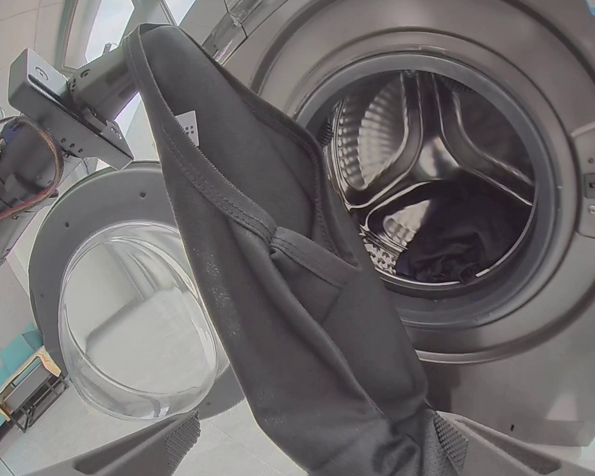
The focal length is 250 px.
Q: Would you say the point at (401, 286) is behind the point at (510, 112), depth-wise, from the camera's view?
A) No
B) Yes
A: B
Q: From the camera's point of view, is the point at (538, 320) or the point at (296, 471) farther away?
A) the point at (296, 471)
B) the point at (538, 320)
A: A
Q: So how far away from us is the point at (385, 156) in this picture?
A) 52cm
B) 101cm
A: A
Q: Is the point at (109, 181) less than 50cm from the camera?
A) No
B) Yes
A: B
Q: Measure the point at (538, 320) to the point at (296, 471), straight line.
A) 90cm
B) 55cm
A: B
